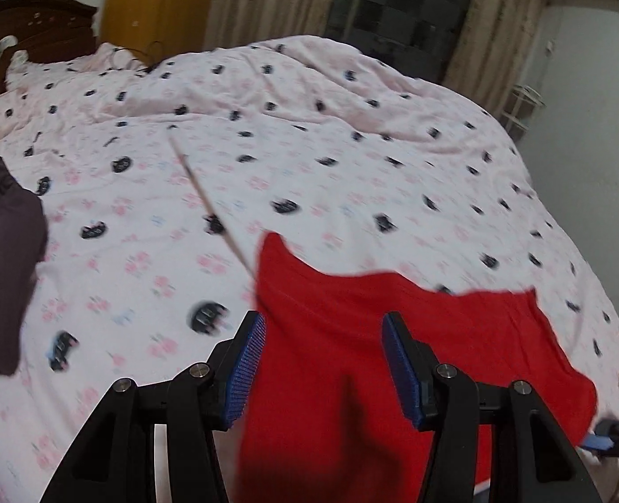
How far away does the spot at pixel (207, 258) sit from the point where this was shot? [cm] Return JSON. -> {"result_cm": 23.4}
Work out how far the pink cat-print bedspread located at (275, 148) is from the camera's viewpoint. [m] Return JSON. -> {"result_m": 0.430}
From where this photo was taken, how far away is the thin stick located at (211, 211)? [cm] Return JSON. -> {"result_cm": 28.4}
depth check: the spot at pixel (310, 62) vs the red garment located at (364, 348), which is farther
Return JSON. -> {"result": "spot at pixel (310, 62)"}
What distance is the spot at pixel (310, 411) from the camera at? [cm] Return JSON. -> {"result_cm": 14.3}
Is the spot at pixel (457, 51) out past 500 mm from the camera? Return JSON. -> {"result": true}
